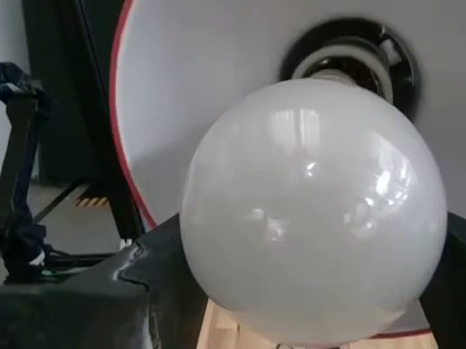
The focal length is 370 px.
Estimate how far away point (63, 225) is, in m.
2.323
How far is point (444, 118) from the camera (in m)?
0.126
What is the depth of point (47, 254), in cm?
74.8
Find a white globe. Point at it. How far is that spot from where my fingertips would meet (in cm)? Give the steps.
Where the fingertips would meet: pixel (311, 209), depth ~ 10.9 cm
White globe: pixel (315, 202), depth ~ 6.8 cm
Forward = object depth - fingertip depth = 6.8 - 10.9 = -4.1 cm
Right of the fingertips ~ -0.3 cm
Down from the fingertips ~ -0.8 cm
Distance = sqrt(forward**2 + right**2 + down**2) = sqrt((-4.1)**2 + (-0.3)**2 + (-0.8)**2) = 4.2 cm
